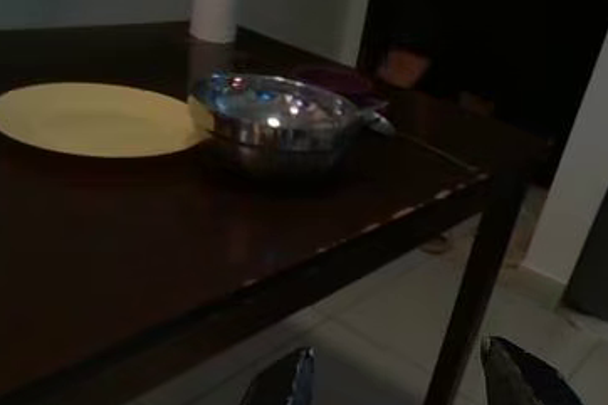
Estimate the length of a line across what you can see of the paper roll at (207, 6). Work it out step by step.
Physical size ≈ 6.8 cm
Edges: (192, 5), (235, 9)
Apparent size = √((235 − 192)² + (9 − 5)²) = 43 px
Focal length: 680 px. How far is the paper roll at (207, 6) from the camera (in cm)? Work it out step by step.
Depth = focal length × physical size / apparent size = 680 × 6.8 / 43 = 107.5 cm
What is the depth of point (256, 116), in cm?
66.3
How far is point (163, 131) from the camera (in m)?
0.683
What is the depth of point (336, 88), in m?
0.764
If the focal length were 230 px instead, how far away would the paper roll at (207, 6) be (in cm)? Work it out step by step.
Depth = focal length × physical size / apparent size = 230 × 6.8 / 43 = 36.4 cm
